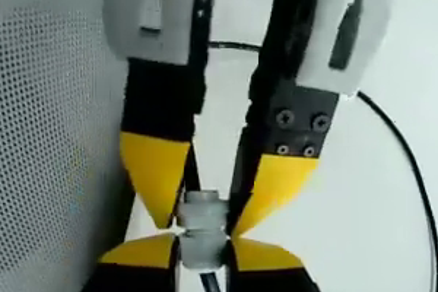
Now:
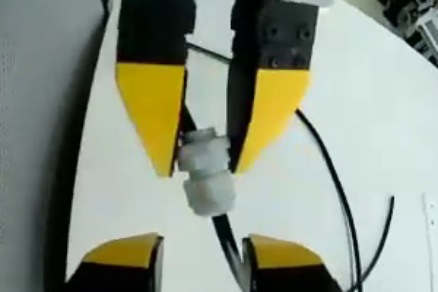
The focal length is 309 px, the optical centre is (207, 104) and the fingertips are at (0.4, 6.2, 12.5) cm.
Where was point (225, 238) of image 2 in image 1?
[212, 290]
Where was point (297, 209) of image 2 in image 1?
[377, 232]
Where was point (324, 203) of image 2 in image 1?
[410, 226]
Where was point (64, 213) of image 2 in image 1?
[122, 227]
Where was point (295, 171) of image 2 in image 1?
[380, 185]
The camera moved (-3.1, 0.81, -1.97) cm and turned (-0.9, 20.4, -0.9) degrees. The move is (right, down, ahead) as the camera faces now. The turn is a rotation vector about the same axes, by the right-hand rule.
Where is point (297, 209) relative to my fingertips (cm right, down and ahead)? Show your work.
Match in image 1: (377, 232)
Lens distortion: too large to triangulate
Estimated depth ≈ 30.8 cm
Right of the camera ≈ 9.6 cm
Down from the camera ≈ 11.2 cm
Offset = (right, down, depth) - fingertips = (9.6, 11.2, 30.8) - (0.4, 6.2, 12.5) = (9.2, 5.0, 18.3) cm
Between the fingers? no
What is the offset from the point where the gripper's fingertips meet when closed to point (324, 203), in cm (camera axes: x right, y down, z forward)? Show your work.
Match in image 1: (410, 226)
Lens distortion: too large to triangulate
Estimated depth ≈ 33.0 cm
Right of the camera ≈ 13.7 cm
Down from the camera ≈ 11.6 cm
Offset = (right, down, depth) - fingertips = (13.7, 11.6, 33.0) - (0.4, 6.2, 12.5) = (13.3, 5.4, 20.5) cm
Between the fingers? no
